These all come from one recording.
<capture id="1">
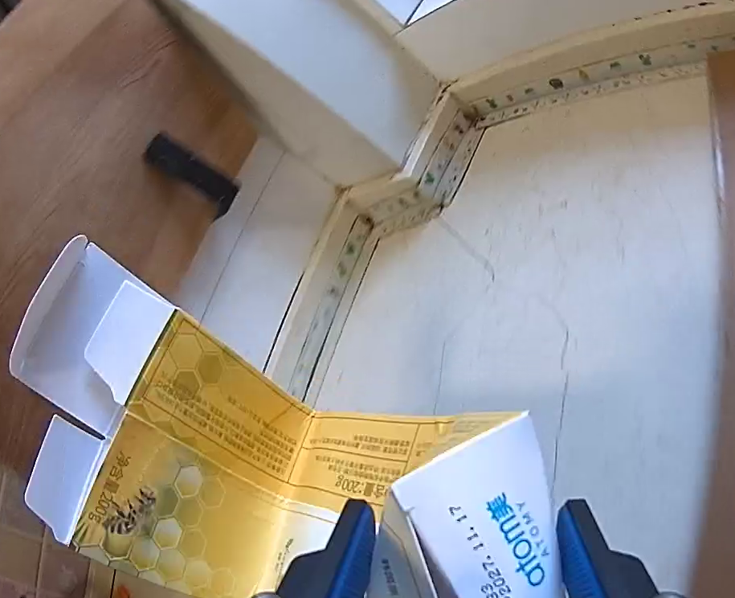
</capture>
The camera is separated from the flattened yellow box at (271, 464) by 16 cm.
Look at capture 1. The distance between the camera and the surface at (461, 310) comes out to 32 cm.
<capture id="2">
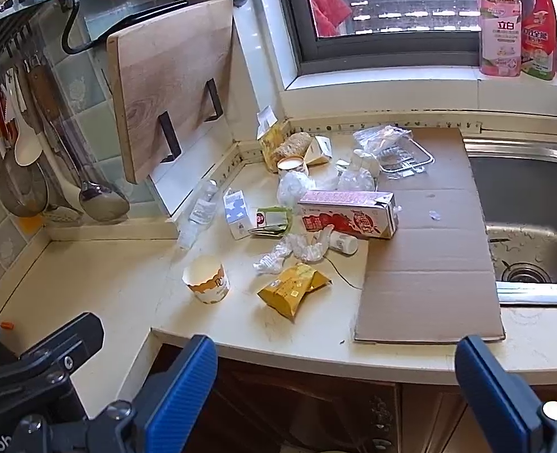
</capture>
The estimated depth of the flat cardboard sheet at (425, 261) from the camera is 40 cm.
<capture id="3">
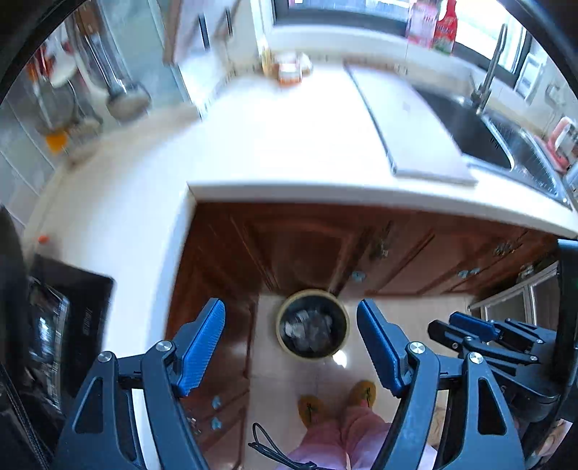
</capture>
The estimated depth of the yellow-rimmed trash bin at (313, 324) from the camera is 87 cm.
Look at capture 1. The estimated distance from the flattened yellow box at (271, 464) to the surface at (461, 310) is 19 cm.
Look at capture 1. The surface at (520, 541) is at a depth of 9 cm.
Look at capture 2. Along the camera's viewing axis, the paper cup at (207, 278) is 44 cm out.
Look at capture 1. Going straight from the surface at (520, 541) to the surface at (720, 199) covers 21 cm.
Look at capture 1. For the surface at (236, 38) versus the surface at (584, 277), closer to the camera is the surface at (584, 277).
